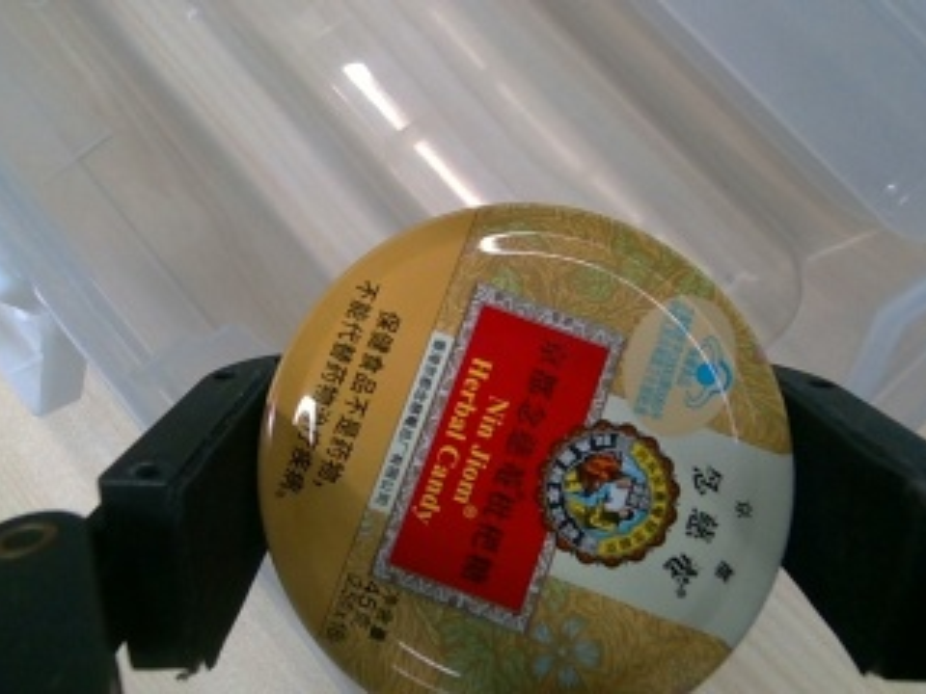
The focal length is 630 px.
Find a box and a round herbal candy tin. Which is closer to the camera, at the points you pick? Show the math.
Box: pixel (151, 157), depth ≈ 23.0 cm
Round herbal candy tin: pixel (528, 469), depth ≈ 7.1 cm
Compare the depths: 7.1 < 23.0
Closer to the camera: round herbal candy tin
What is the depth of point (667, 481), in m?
0.070
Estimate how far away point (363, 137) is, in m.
0.233
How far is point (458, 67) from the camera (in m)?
0.239
